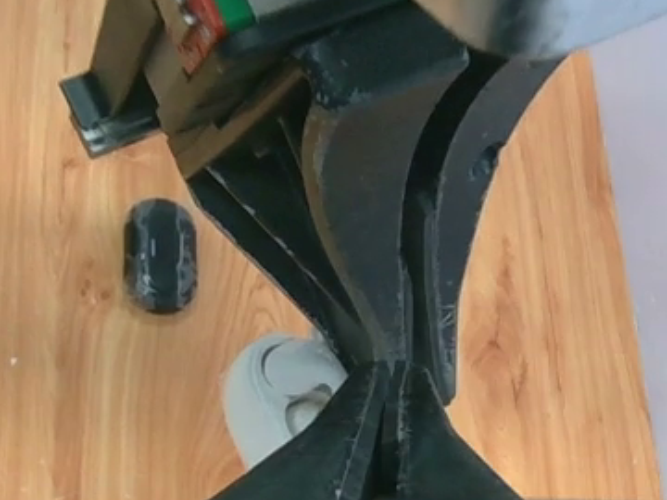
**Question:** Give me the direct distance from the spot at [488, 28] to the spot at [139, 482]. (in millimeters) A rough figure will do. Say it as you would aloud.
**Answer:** three hundred ninety-nine millimetres

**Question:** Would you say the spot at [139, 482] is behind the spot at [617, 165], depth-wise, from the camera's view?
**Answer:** no

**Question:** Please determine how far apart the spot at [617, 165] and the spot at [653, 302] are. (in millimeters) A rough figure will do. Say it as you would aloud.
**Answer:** one hundred thirty-one millimetres

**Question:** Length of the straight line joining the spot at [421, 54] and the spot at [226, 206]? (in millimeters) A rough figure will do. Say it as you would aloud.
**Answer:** ninety-one millimetres

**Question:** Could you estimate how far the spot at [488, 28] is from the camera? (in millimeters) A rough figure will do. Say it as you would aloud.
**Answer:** sixty-four millimetres

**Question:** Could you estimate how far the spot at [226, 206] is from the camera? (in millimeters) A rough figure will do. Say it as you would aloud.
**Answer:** one hundred eighty-six millimetres

